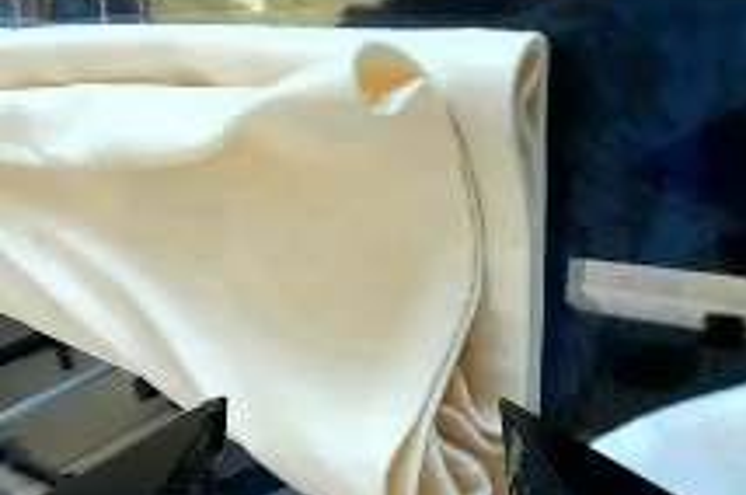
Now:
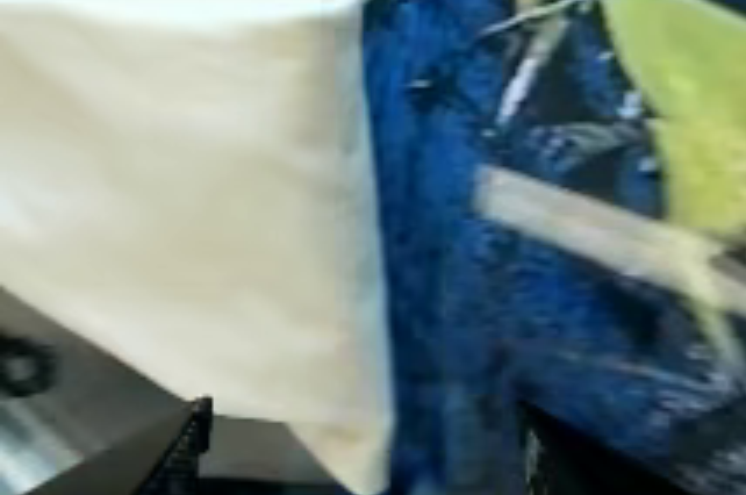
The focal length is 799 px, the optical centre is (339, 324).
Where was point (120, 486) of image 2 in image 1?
on the gripper
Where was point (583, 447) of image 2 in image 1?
on the gripper
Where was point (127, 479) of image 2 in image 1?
on the gripper
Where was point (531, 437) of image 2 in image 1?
on the gripper
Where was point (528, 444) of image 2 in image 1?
on the gripper
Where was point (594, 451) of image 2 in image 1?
on the gripper
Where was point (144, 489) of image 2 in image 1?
on the gripper
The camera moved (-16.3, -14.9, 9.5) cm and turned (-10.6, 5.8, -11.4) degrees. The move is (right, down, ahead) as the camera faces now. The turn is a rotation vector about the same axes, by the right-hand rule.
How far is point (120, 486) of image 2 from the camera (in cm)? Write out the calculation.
In image 1: it moves with the camera, so can't triangulate
Depth ~ 12.3 cm
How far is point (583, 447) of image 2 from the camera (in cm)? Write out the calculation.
In image 1: it moves with the camera, so can't triangulate
Depth ~ 13.7 cm
